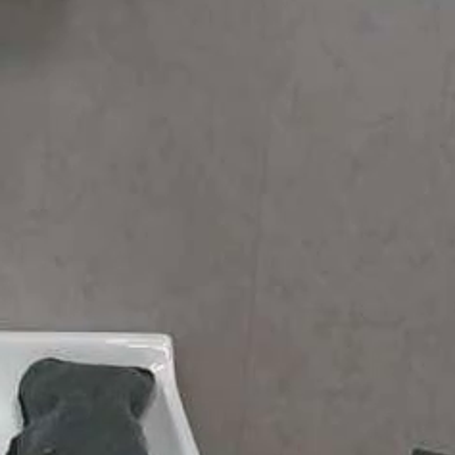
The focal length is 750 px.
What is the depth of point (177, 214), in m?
0.671
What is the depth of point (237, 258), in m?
0.693
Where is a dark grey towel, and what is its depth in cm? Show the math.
Pixel: (83, 409)
Opposite edges: (23, 423), (143, 435)
Span in pixels = sqrt((143 - 23)^2 + (435 - 423)^2) = 121 px
Actual span ≈ 9.5 cm
Distance = focal length * actual span / span in pixels = 750 * 9.5 / 121 = 58.9 cm
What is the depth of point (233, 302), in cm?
70.5
